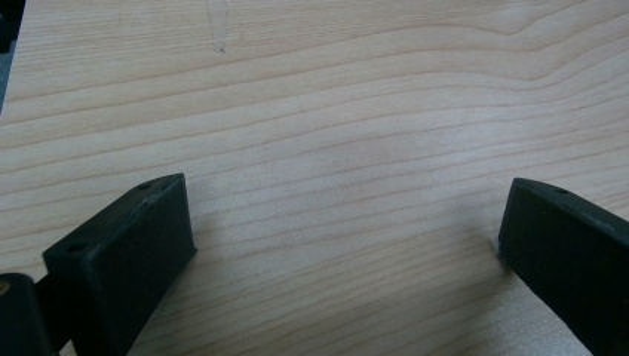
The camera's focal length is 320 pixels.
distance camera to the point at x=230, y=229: 0.098 m
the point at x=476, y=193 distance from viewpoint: 0.104 m
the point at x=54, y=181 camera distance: 0.105 m
